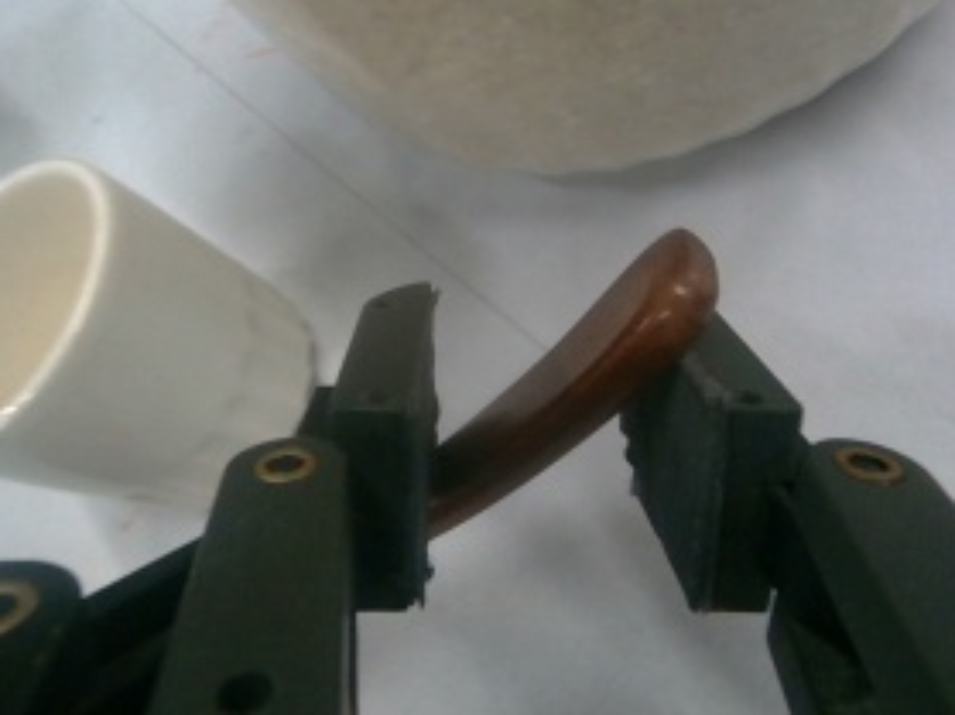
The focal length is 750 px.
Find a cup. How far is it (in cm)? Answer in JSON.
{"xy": [100, 357], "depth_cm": 13.2}
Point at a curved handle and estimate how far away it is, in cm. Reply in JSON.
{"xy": [617, 347], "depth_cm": 8.5}
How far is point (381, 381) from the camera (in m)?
0.080
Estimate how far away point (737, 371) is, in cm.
7.9
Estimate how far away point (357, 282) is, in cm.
19.5
